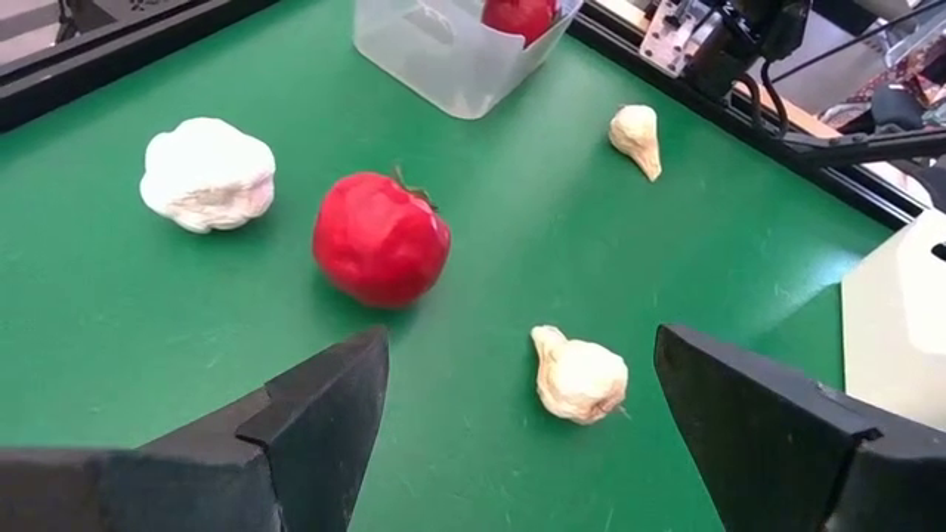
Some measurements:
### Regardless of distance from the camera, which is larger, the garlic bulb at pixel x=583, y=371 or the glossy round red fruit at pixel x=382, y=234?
glossy round red fruit

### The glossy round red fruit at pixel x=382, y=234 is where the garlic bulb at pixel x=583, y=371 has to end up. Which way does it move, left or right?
left

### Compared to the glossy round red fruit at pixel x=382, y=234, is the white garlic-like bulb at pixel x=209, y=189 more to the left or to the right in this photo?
left

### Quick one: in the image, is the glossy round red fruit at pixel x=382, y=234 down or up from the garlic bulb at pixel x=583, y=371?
up

